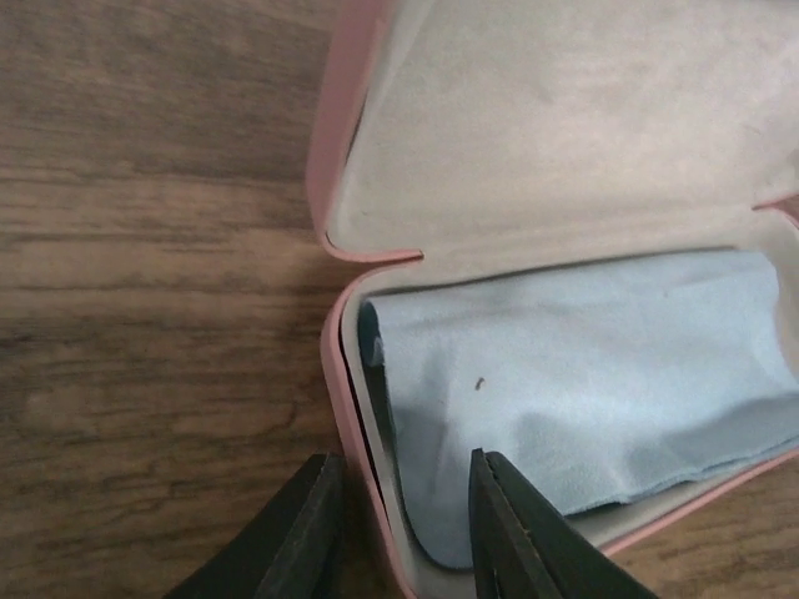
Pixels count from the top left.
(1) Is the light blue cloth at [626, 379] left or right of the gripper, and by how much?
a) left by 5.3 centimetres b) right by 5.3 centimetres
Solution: b)
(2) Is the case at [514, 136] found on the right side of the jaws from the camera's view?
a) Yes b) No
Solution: a)
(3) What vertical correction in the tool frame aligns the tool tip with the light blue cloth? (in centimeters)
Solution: up by 0.5 centimetres
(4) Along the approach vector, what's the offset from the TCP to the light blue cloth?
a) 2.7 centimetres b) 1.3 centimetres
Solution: a)
